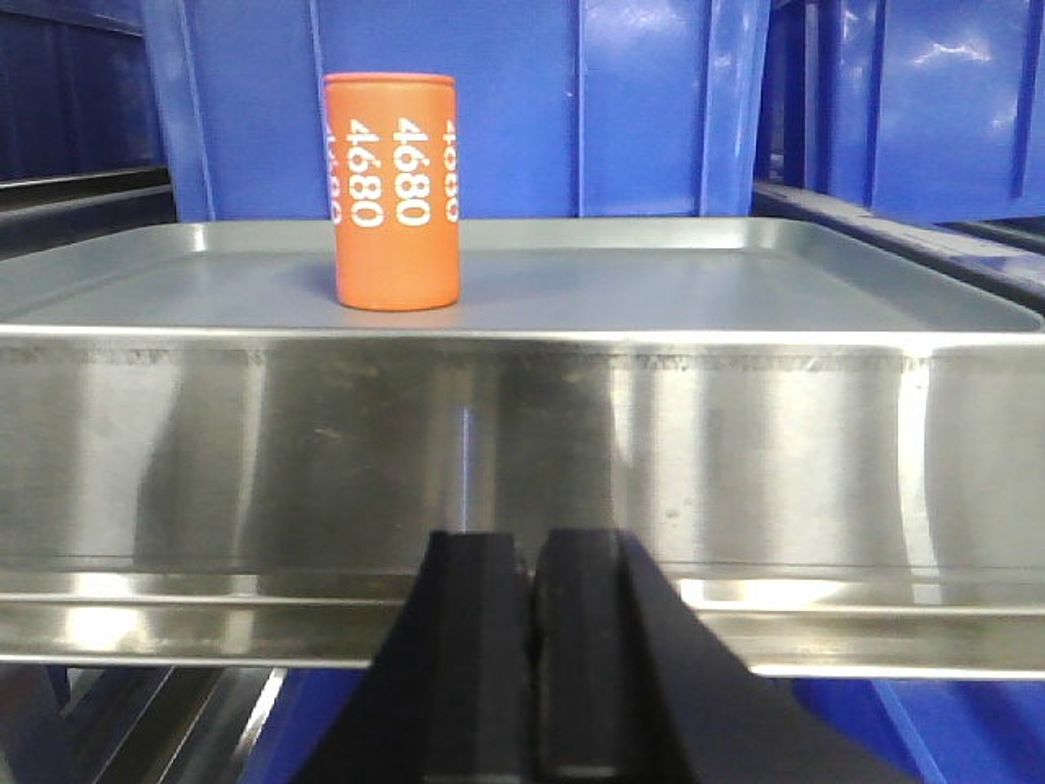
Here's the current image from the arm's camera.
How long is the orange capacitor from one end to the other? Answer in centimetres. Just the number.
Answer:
8.0
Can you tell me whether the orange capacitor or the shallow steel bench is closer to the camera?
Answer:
shallow steel bench
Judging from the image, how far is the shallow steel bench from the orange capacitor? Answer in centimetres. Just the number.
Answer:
13.8
